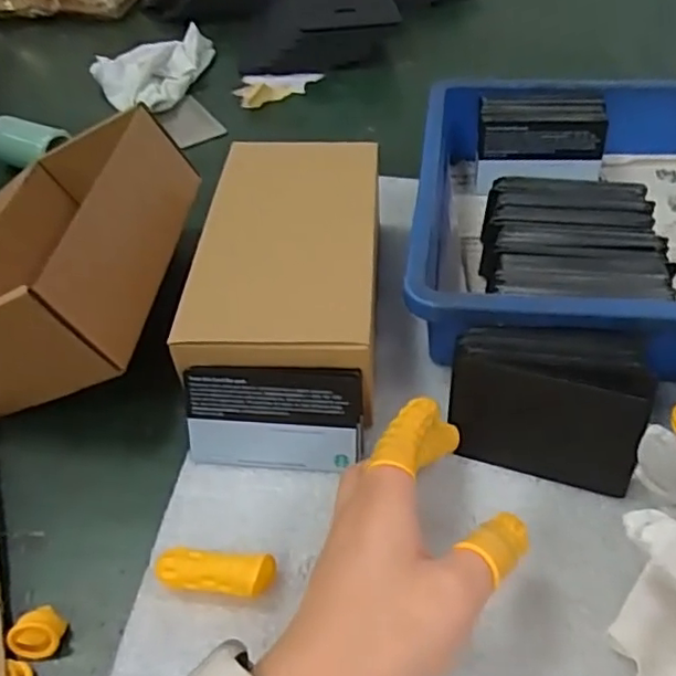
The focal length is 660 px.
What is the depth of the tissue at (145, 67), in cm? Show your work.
Opposite edges: (102, 93), (215, 52)
True span ≈ 11.5 cm
Apparent span = sqrt((215 - 102)^2 + (93 - 52)^2) = 120 px
Depth = focal length * true span / apparent span = 660 * 11.5 / 120 = 63.2 cm
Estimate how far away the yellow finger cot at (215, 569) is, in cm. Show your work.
Opposite edges: (154, 567), (276, 576)
True span ≈ 5.4 cm
Apparent span = sqrt((276 - 154)^2 + (576 - 567)^2) = 122 px
Depth = focal length * true span / apparent span = 660 * 5.4 / 122 = 29.2 cm
